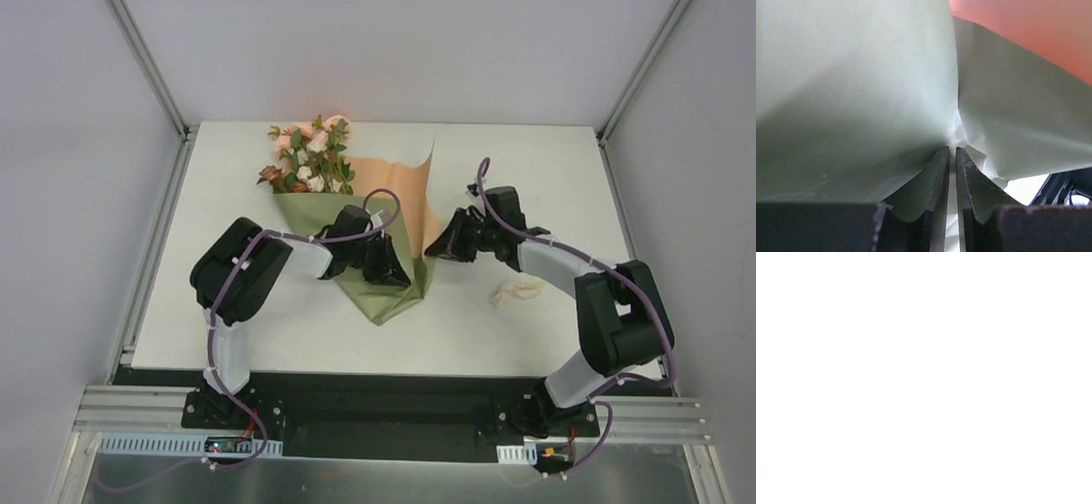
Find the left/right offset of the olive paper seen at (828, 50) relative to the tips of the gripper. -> left: 32 mm
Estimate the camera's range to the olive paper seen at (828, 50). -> 78 mm
